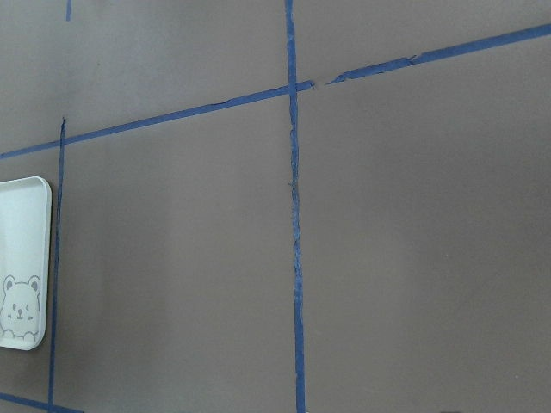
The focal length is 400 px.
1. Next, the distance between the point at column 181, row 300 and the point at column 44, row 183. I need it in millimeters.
Approx. 317 mm.
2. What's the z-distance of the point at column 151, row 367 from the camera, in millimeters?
Approx. 500 mm.
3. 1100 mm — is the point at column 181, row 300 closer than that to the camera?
Yes.
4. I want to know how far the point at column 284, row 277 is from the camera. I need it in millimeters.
Approx. 430 mm.
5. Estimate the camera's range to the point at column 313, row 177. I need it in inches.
Approx. 16.8 in.
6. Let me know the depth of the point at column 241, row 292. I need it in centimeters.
Approx. 45.3 cm.
